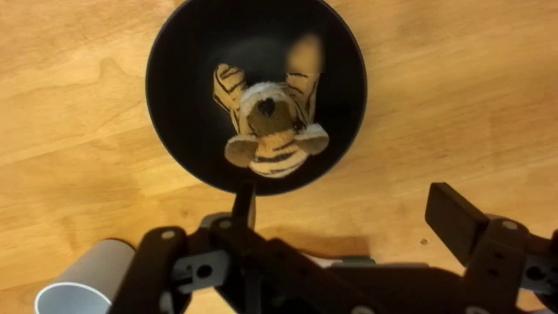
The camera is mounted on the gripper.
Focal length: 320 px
Let me know the depth of pixel x=385, y=80. Roughly is fine. Don't use digits. three hundred seven millimetres
Tell me the distance from the viewpoint to pixel x=364, y=127. Roughly is fine. Don't use digits. three hundred twenty-five millimetres
What depth would a depth sensor at the camera report for pixel x=138, y=122? Roughly is fine. Don't use digits. three hundred twenty-three millimetres
What distance is pixel x=117, y=242 from the camera at? Roughly is fine. Don't use digits. three hundred seventy-two millimetres
So how far is pixel x=11, y=172 from pixel x=385, y=80? Roughly is fine. Don't use digits. four hundred two millimetres
Range to pixel x=377, y=174? Roughly is fine. Don't use digits. three hundred forty-six millimetres
What's the distance from my viewpoint to pixel x=11, y=172? Roughly is fine. Don't use digits. three hundred forty-four millimetres
Please determine how far apart pixel x=377, y=174 and pixel x=138, y=122 are. Roughly is fine. Don't use digits. two hundred fifty-four millimetres
